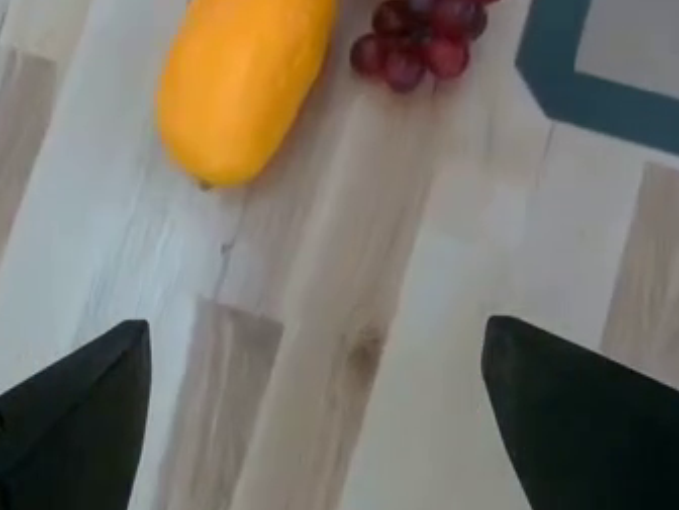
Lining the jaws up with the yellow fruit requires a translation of 14 mm left and 36 mm up.
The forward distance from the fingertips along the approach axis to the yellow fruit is 168 mm.
